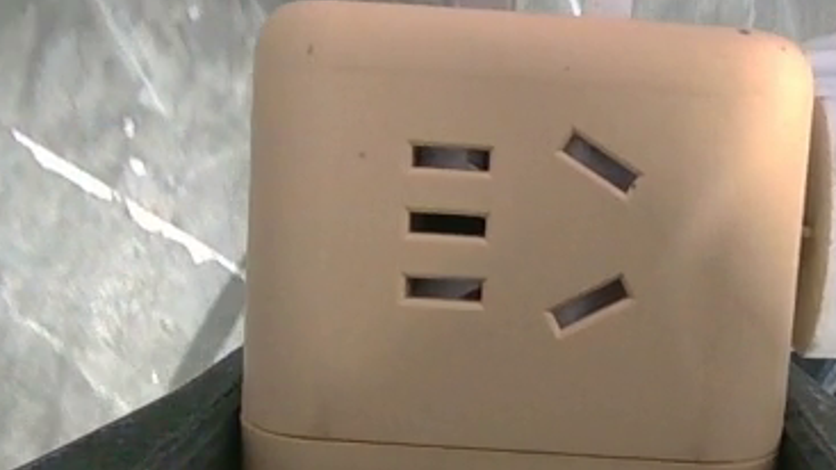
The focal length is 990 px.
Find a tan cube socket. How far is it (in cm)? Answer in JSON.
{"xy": [525, 183], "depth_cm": 9.1}
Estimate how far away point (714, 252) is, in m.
0.092
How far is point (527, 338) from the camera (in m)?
0.093
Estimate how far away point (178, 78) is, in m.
0.218
